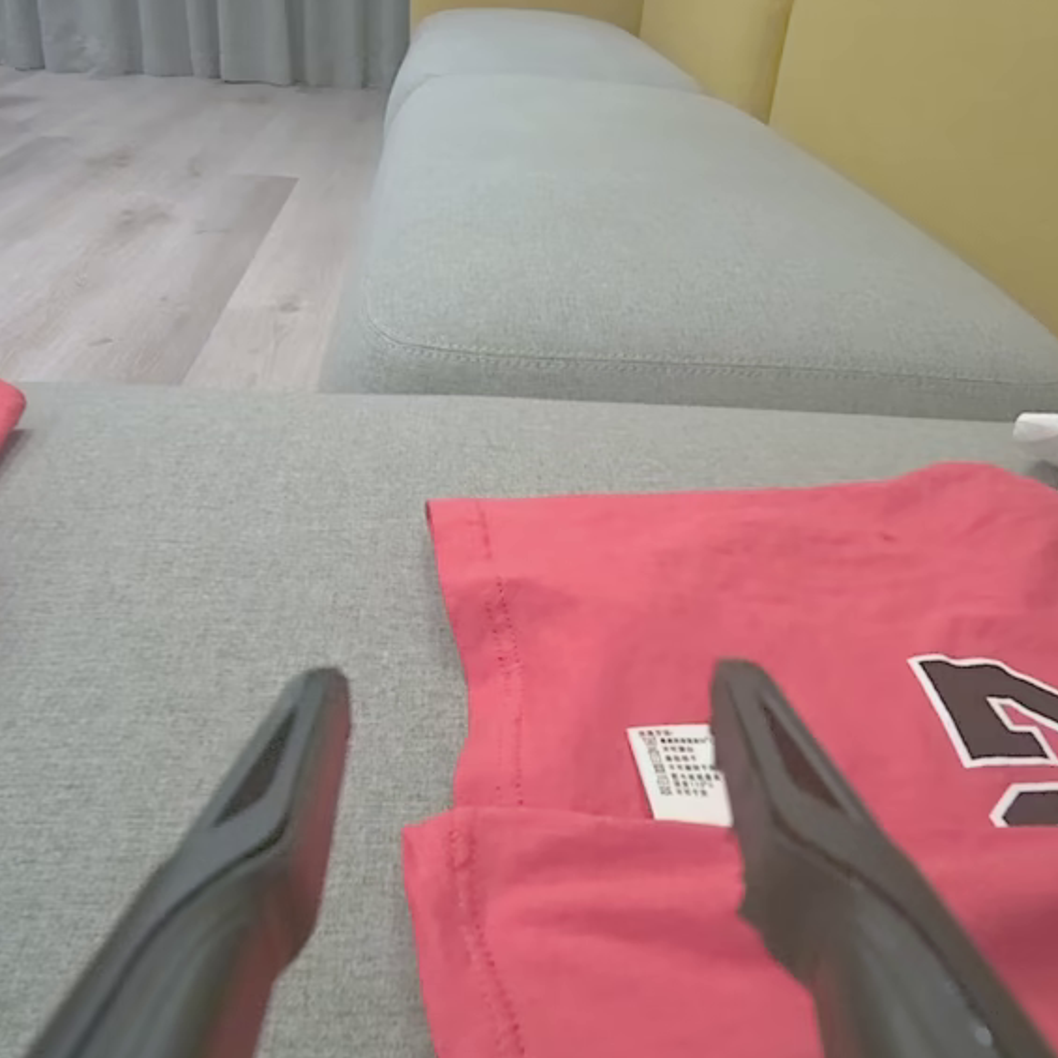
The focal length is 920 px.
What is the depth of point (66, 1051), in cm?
6.2
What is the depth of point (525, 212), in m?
0.746
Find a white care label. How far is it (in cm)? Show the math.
Location: (669, 748)
Endpoints: (666, 725), (691, 821)
Span in the image = sqrt((691 - 666)**2 + (821 - 725)**2) = 99 px
Real span ~ 2.6 cm
Distance = focal length * real span / span in the image = 920 * 2.6 / 99 = 24.2 cm
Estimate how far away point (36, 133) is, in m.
2.420
